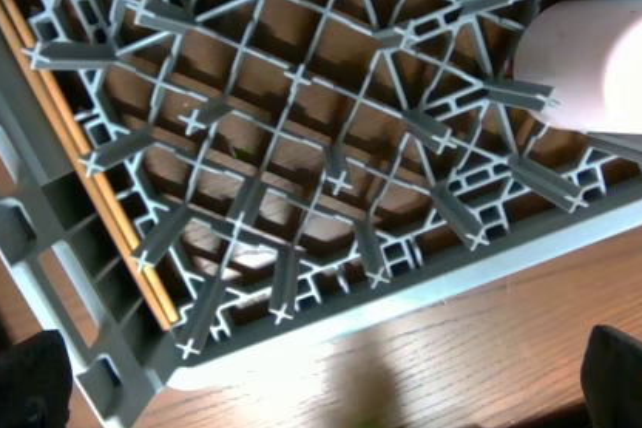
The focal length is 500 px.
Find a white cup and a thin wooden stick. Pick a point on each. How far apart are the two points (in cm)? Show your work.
White cup: at (630, 56), depth ≈ 21.4 cm
Thin wooden stick: at (43, 84), depth ≈ 29.1 cm
Offset in the image plane ≈ 29.7 cm
Depth offset = 29.1 − 21.4 = 7.7 cm
Straight-line distance = √(offset in the image plane² + depth offset²) = √(29.7² + 7.7²) = 30.7 cm
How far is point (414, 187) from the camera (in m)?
0.32
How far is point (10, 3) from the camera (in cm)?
28.2
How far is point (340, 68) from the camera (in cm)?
31.2
